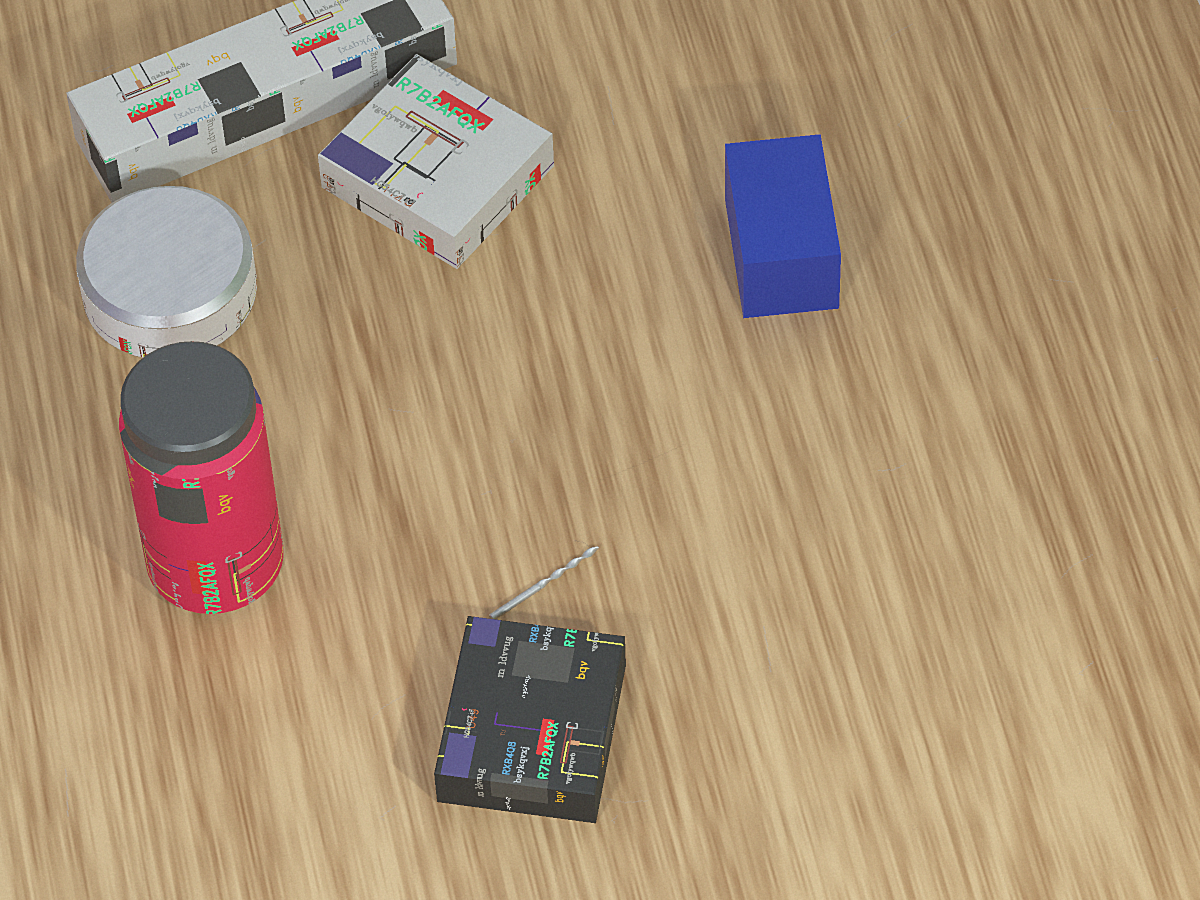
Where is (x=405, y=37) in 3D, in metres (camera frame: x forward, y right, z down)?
(2.270, -0.096, -0.205)

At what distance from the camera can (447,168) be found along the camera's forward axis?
7.334 feet

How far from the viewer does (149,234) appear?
220.8 cm

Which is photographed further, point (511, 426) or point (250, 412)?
point (511, 426)

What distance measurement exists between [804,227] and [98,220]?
1.120 ft

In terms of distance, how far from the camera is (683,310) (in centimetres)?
221.9

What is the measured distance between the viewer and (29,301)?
87.83 inches

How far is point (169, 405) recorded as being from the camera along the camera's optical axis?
2.025m

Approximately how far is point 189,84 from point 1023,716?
52.5 cm

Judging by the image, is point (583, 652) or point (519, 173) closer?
point (583, 652)

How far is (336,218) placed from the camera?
225.5 cm

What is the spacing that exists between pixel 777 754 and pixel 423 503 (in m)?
0.215

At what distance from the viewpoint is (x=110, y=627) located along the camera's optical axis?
2.126 metres

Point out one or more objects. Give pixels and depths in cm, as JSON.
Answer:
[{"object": "box", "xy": [436, 160], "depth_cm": 223.8}]

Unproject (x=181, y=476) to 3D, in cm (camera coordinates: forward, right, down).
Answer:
(202.7, -18.5, 1.2)

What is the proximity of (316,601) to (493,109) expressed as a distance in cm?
28.0

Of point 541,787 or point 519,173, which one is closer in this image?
point 541,787

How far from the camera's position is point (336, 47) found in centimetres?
226.6
